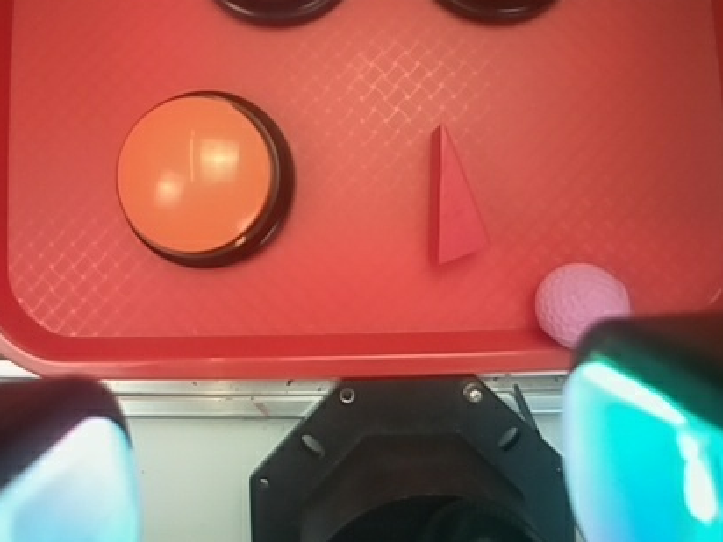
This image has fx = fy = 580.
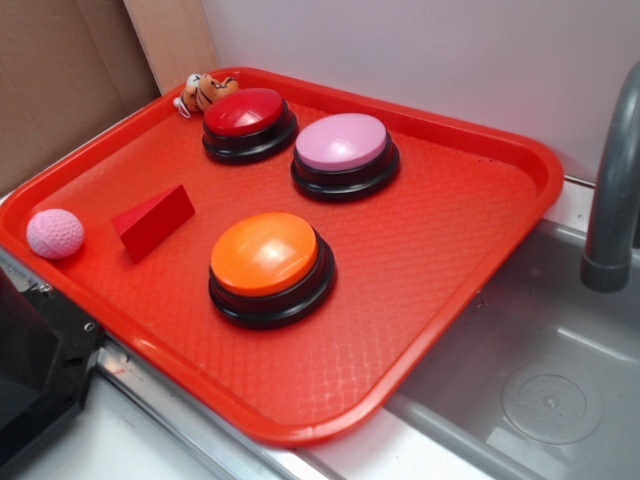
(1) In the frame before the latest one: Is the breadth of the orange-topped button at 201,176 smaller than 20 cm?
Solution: yes
